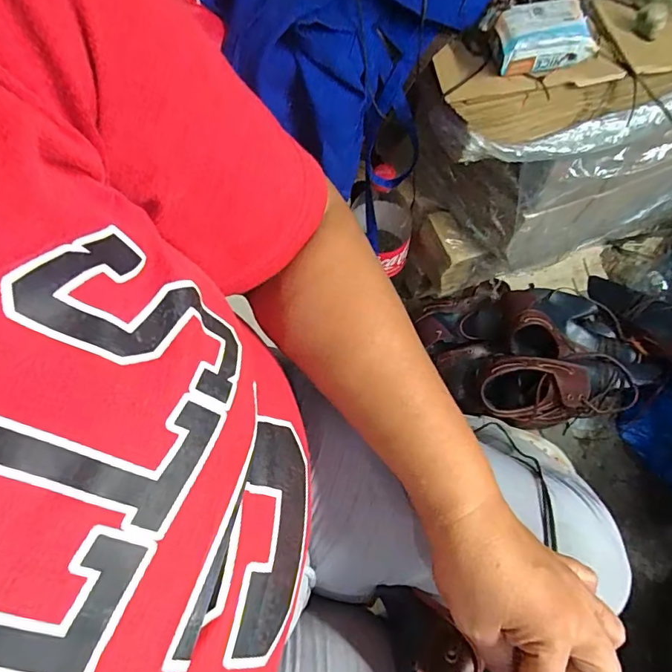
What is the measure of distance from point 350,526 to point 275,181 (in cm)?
22.5

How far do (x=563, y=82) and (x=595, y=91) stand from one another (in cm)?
3.6

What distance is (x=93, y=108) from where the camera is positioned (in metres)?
0.147

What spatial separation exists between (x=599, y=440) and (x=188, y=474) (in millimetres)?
781

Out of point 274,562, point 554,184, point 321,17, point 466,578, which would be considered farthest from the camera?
point 554,184

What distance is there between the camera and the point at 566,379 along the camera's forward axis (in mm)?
673

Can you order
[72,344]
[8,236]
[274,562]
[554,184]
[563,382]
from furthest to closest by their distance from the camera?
[563,382] > [554,184] > [274,562] > [72,344] > [8,236]

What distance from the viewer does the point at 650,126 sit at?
18.32 inches

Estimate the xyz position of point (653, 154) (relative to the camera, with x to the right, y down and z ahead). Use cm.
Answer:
(32.5, -18.3, 48.8)

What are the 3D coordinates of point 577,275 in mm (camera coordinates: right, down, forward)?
(439, -106, 857)

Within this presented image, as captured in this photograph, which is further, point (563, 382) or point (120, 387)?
point (563, 382)

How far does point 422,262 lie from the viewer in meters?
0.754

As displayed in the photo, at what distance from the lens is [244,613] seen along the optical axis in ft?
0.660

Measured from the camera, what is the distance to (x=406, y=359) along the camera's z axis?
0.268 metres

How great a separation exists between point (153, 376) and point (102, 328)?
2.1cm

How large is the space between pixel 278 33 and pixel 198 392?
13.98 inches

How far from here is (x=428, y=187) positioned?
2.209 feet

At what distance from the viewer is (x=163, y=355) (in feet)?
0.518

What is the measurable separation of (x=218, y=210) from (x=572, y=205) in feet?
1.658

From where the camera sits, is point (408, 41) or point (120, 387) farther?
point (408, 41)

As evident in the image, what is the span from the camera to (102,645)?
0.132m

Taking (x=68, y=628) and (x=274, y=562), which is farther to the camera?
(x=274, y=562)

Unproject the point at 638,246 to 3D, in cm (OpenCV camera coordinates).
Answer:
(56.5, -16.2, 88.1)
